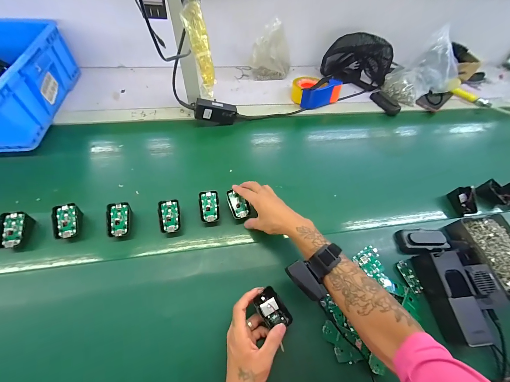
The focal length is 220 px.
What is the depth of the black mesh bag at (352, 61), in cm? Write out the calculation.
Endpoints: (321, 61), (392, 61)
True size ≈ 25.0 cm
Size in pixels = 392 - 321 = 71 px
Distance = focal length × true size / size in pixels = 220 × 25.0 / 71 = 77.5 cm
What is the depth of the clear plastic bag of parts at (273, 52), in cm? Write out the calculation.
Endpoints: (275, 17), (275, 79)
True size ≈ 20.8 cm
Size in pixels = 79 - 17 = 62 px
Distance = focal length × true size / size in pixels = 220 × 20.8 / 62 = 73.8 cm
